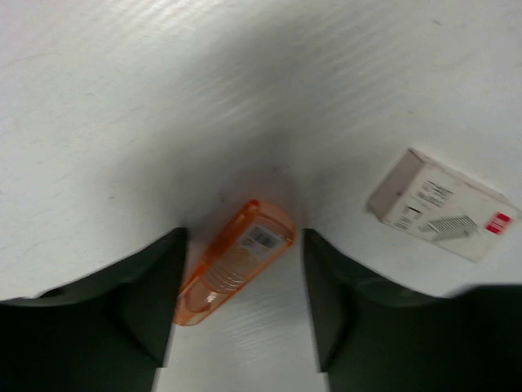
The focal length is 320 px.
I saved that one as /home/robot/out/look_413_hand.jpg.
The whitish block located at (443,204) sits 12.7 cm from the camera.
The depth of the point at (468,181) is 13.2 cm.
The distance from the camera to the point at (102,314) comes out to 6.9 cm.
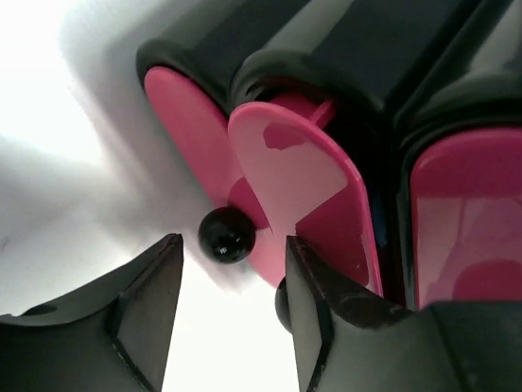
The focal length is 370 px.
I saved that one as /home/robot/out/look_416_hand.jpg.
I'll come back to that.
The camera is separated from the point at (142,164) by 18.5 cm.
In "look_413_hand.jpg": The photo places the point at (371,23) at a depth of 10.8 cm.
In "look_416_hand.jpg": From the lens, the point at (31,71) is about 13.6 cm away.
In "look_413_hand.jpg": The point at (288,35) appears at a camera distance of 11.0 cm.
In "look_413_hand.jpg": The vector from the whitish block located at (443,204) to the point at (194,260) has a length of 11.4 cm.
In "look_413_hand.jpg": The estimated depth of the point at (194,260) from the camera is 16.0 cm.
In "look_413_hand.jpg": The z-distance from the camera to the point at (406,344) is 5.1 cm.
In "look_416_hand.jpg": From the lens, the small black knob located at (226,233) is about 18.4 cm away.
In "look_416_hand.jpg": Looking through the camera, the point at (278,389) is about 39.5 cm away.
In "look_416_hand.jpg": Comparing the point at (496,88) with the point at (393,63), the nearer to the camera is the point at (496,88).
